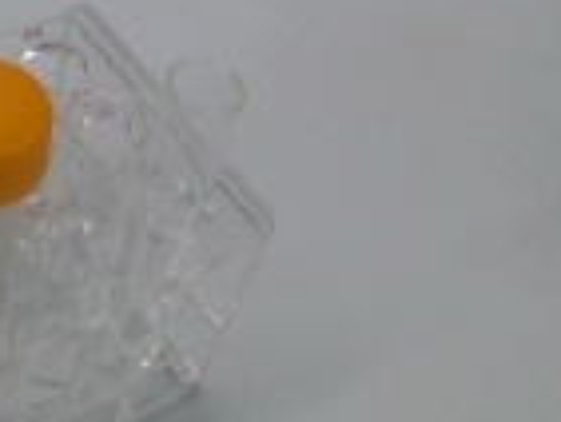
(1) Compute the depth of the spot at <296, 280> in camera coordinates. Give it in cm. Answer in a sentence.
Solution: It's 27 centimetres away.
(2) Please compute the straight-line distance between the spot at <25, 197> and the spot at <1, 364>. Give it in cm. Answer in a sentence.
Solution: It's about 4 centimetres.
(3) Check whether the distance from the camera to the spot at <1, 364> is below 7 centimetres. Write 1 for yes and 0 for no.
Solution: 0
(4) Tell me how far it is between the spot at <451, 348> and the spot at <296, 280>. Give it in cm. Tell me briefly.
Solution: approx 5 centimetres
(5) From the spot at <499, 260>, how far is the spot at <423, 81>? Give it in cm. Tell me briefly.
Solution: ~9 centimetres
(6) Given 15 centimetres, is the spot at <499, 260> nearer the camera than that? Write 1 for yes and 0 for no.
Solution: 0
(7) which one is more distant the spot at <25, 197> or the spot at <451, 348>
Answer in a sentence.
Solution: That would be the spot at <451, 348>.
